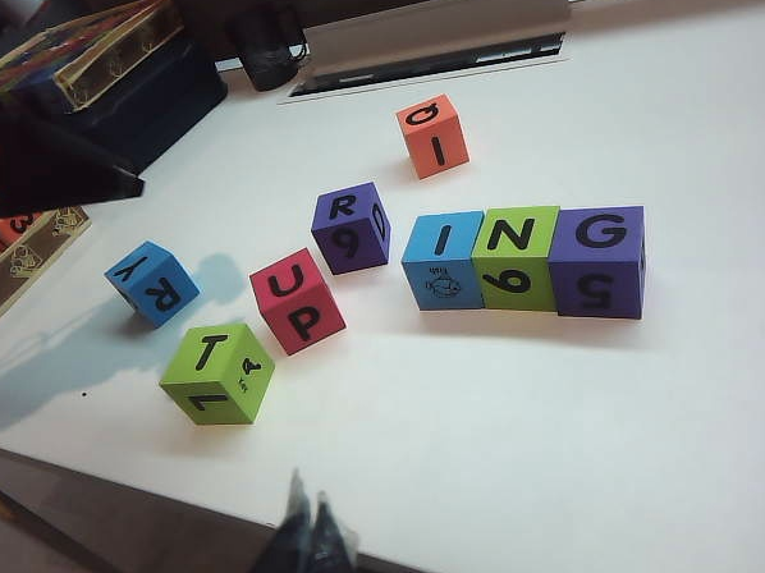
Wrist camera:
[request] Estimate how far the blue block @ (436, 261) sits to the left or right of the gripper tips.
[reply] 5.2 centimetres to the right
[request] What forward distance along the gripper's axis separates the fingertips from the blue block @ (436, 261)?
[reply] 28.4 centimetres
